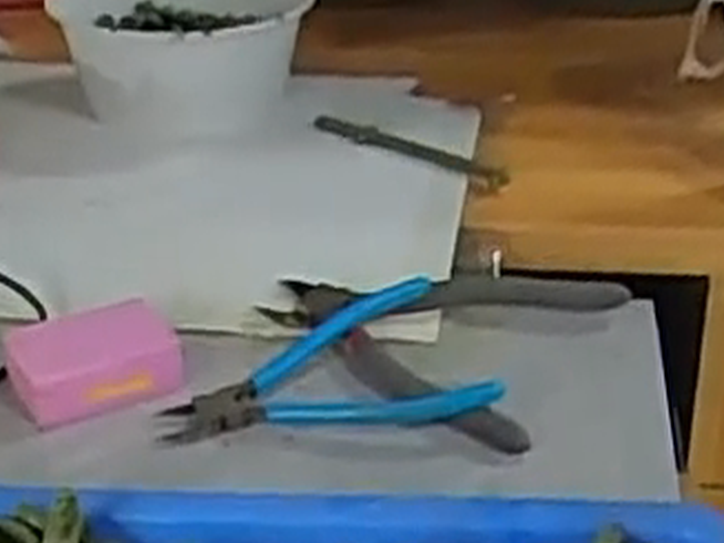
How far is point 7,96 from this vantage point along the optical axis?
1.01m

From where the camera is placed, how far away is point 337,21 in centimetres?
112.9

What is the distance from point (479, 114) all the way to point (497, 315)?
23.0 cm

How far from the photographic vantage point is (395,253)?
0.83 meters

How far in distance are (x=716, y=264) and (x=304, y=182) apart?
245 mm

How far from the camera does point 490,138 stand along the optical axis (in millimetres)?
904

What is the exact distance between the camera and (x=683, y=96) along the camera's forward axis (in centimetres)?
97.1

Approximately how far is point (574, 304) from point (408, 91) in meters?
0.31

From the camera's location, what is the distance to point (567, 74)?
3.391 ft

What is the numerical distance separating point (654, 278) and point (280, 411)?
25.9cm

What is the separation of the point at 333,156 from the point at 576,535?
48.6 cm

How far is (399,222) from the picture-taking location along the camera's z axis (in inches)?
33.29

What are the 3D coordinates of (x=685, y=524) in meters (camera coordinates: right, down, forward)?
(0.102, 0.080, 0.453)

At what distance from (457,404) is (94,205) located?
0.29 meters

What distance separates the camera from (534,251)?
0.81m

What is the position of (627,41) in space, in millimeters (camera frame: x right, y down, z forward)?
(193, -166, 1077)

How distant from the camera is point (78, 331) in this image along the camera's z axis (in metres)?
0.68

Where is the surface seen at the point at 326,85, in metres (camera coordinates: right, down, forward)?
(-0.025, -0.126, 1.004)
